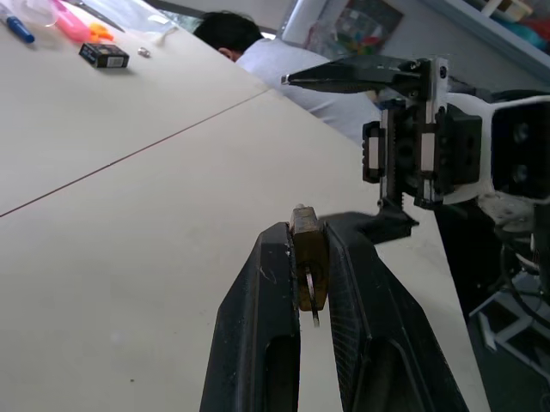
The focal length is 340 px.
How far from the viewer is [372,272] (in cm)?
7.1

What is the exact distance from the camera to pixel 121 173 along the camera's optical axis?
285mm

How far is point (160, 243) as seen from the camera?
0.252 m

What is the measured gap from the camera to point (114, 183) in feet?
0.895

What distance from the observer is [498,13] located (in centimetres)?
119.9

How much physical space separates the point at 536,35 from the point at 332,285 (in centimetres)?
157.7

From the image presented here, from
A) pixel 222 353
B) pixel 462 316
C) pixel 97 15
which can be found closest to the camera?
pixel 222 353

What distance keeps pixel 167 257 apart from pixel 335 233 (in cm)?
18.6

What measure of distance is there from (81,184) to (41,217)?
0.043m

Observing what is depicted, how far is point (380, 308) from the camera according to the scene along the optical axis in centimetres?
6.4

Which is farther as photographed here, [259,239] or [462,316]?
[462,316]

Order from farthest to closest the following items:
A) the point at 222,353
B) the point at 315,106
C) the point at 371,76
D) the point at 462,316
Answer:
1. the point at 315,106
2. the point at 462,316
3. the point at 371,76
4. the point at 222,353

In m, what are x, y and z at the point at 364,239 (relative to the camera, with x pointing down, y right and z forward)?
(0.008, 0.022, 0.083)

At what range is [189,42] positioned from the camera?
63.4 centimetres

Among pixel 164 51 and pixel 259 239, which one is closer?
pixel 259 239

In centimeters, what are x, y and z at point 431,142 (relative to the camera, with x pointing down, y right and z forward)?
(-3.2, 7.7, 16.5)

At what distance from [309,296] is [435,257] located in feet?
1.358

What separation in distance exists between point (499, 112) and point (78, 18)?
535 mm

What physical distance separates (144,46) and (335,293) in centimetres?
55.4

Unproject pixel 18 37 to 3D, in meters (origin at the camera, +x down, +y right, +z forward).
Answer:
(-0.184, -0.276, 0.359)

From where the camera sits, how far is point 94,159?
28.2cm

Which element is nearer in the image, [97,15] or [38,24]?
[38,24]

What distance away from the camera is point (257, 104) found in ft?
1.856
